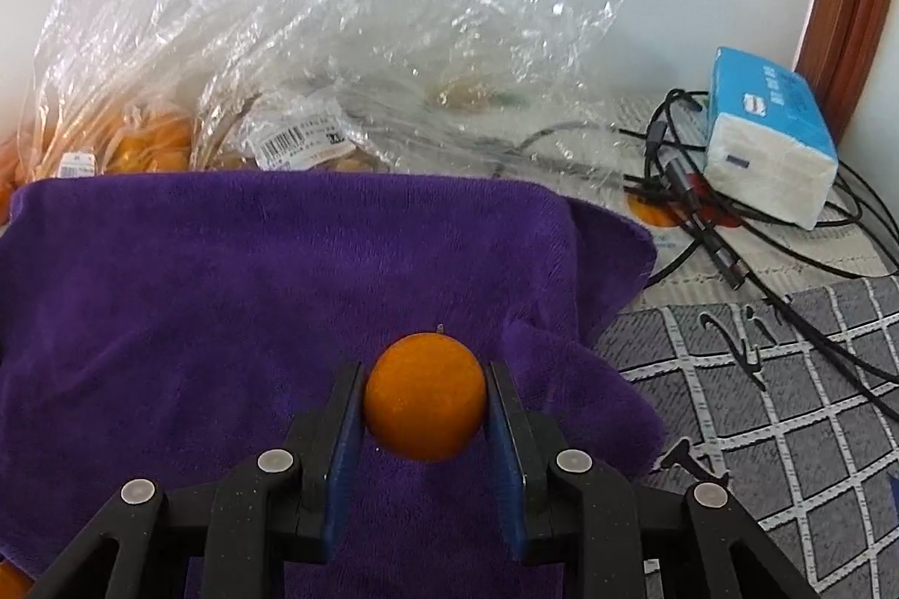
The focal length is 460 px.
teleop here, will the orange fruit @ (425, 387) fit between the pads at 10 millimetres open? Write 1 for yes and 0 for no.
0
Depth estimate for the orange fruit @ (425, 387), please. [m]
Roughly 0.103 metres.
